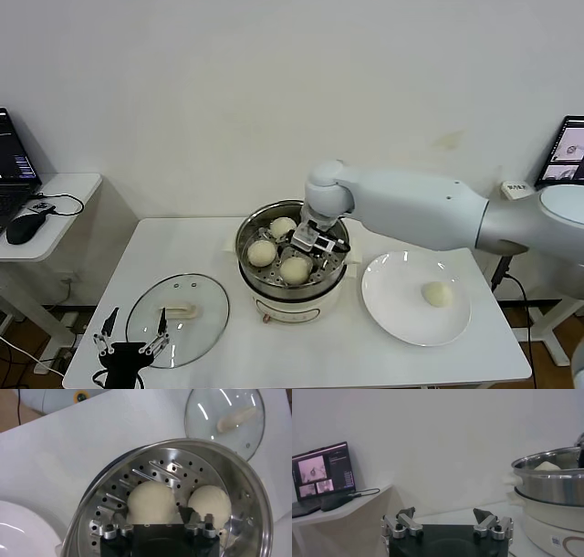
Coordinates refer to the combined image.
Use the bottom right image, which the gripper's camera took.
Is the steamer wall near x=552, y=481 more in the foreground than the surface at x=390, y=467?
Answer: Yes.
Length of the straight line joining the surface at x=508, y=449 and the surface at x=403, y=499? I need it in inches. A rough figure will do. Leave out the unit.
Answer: 22
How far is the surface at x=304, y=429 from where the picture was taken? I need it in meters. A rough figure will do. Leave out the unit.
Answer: 0.78
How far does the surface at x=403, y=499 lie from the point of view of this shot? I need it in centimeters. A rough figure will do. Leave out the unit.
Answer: 77
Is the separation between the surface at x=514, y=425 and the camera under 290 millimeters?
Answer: No.
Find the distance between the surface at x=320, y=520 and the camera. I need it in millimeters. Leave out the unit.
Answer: 457
